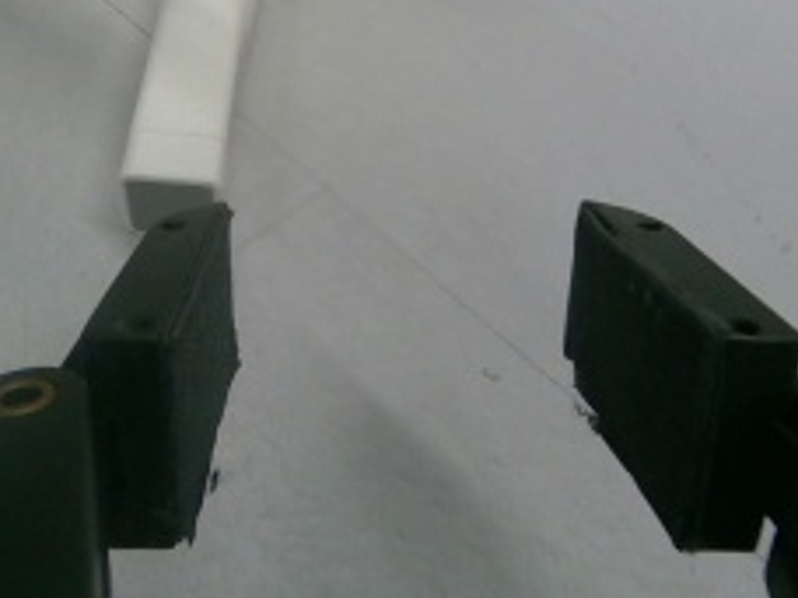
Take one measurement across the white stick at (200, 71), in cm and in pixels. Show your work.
True size: about 1.9 cm
Opposite edges: (150, 63), (236, 78)
Size in the image = sqrt((236 - 150)^2 + (78 - 63)^2) = 87 px
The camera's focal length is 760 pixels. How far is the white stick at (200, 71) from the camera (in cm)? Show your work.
Depth = focal length * true size / size in the image = 760 * 1.9 / 87 = 16.6 cm
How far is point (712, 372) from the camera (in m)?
0.070
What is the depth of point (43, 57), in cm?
18.9
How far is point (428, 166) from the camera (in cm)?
18.0
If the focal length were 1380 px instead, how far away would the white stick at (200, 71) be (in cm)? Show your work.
Depth = focal length * true size / size in the image = 1380 * 1.9 / 87 = 30.1 cm
